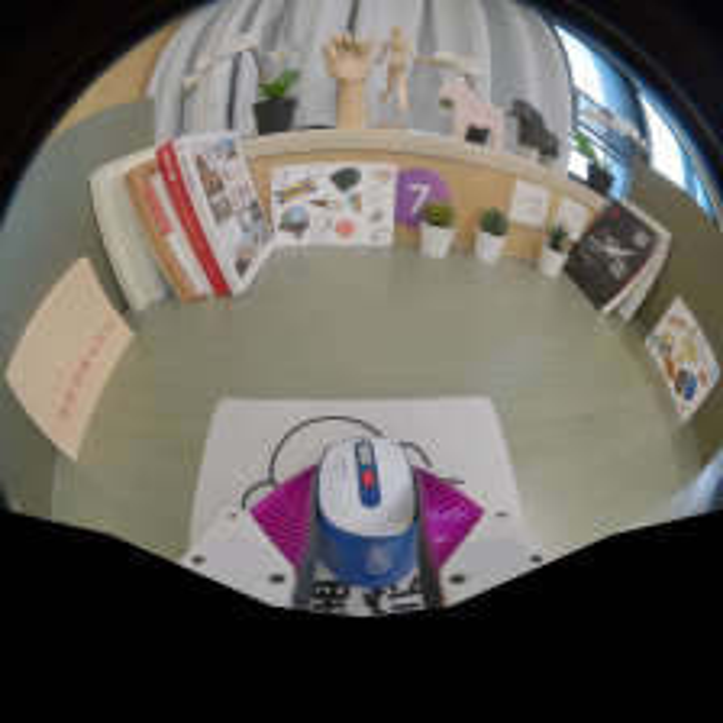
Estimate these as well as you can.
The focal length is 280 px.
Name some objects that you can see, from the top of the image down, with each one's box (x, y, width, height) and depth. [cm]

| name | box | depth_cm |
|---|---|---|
| book | [155, 132, 119, 162] | 26.1 |
| sticker sheet | [271, 161, 126, 84] | 42.1 |
| book | [152, 171, 61, 126] | 31.7 |
| small potted succulent | [420, 200, 35, 58] | 41.1 |
| small potted succulent | [474, 207, 33, 58] | 41.6 |
| small potted succulent | [539, 223, 32, 55] | 40.8 |

